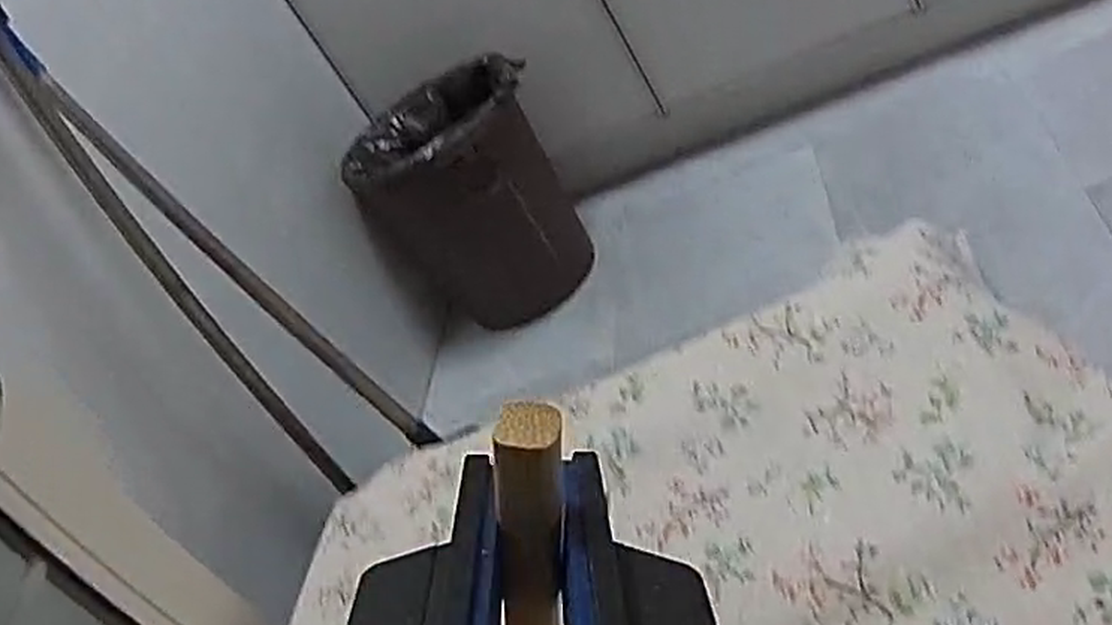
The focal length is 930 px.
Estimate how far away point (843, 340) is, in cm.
57.4
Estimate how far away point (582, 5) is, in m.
1.259
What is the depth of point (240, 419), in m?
0.925
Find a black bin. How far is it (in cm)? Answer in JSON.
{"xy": [452, 172], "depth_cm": 114.0}
